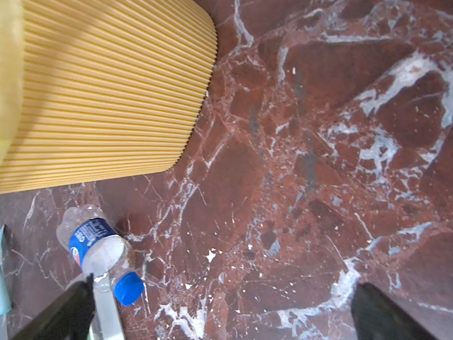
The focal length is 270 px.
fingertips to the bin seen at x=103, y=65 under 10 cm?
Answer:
No
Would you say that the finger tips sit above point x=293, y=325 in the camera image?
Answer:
Yes
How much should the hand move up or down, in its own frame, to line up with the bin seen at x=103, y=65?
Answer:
Up 4.5 cm
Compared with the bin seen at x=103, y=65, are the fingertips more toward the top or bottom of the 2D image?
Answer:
Bottom
